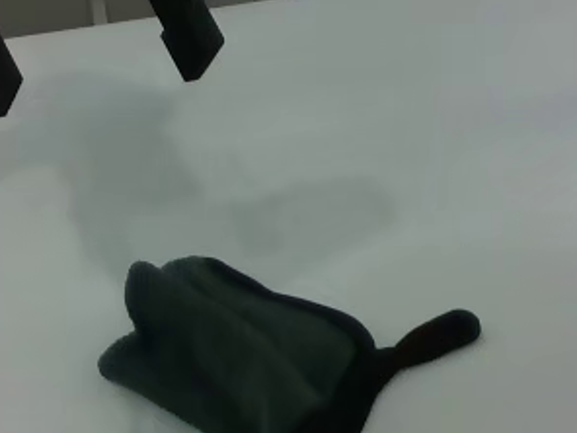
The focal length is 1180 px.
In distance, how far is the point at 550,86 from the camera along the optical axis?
65.7 centimetres

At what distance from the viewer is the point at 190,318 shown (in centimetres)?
45.8

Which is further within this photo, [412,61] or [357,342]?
[412,61]

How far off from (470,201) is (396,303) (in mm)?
86

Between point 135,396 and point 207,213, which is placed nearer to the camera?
point 135,396

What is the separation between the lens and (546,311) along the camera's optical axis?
1.645 ft

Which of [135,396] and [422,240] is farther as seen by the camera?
[422,240]

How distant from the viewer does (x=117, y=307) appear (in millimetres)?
513

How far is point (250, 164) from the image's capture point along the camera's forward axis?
23.82 inches

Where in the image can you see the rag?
[232, 363]

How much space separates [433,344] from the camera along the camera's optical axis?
47.8 cm

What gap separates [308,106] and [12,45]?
0.640 feet

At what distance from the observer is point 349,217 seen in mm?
563

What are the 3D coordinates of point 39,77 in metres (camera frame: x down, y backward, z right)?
(-0.080, -0.690, -0.144)

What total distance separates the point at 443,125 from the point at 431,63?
0.226 ft

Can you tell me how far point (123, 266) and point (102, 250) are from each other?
1.7cm

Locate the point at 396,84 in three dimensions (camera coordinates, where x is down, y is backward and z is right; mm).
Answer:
(-73, -665, 60)

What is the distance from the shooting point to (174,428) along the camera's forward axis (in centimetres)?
45.0
